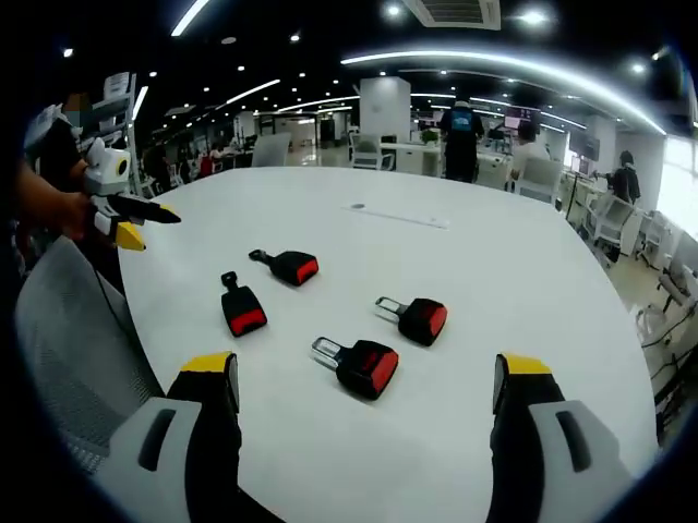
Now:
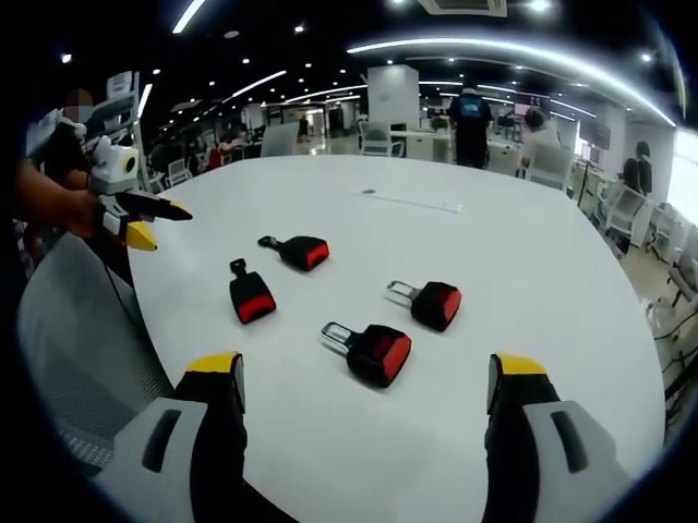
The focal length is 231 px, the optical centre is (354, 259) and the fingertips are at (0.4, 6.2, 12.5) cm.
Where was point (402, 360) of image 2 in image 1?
[390, 373]
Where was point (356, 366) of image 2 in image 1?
[346, 379]
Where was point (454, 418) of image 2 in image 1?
[442, 429]
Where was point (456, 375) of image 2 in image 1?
[443, 387]
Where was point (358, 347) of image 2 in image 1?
[347, 361]
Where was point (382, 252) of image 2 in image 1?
[370, 268]
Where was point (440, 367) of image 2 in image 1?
[428, 380]
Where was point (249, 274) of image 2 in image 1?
[240, 287]
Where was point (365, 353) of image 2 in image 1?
[355, 367]
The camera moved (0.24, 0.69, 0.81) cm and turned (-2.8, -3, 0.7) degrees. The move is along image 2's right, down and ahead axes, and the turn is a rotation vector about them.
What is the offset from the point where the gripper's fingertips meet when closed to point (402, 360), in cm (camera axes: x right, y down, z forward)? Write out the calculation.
Match in image 1: (390, 373)
Lens distortion: small
Corrected for the turn = (390, 373) rotated by (2.8, 3, -0.7) degrees = (403, 360)
Parallax in x = 403 - 402 = 1 px, too small to triangulate
Estimated depth: about 19.8 cm
Right of the camera: about 4.5 cm
Down from the camera: about 9.4 cm
Offset = (right, down, depth) - fingertips = (4.5, 9.4, 19.8) - (0.4, 6.2, 12.5) = (4.1, 3.2, 7.3) cm
Between the fingers? no
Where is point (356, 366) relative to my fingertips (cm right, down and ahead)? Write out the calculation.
Match in image 1: (346, 379)
Lens distortion: small
Corrected for the turn = (346, 379) rotated by (2.8, 3, -0.7) degrees = (360, 365)
Parallax in x = 360 - 356 = 4 px, too small to triangulate
Estimated depth: about 19.3 cm
Right of the camera: about 0.1 cm
Down from the camera: about 9.7 cm
Offset = (right, down, depth) - fingertips = (0.1, 9.7, 19.3) - (0.4, 6.2, 12.5) = (-0.3, 3.5, 6.8) cm
Between the fingers? no
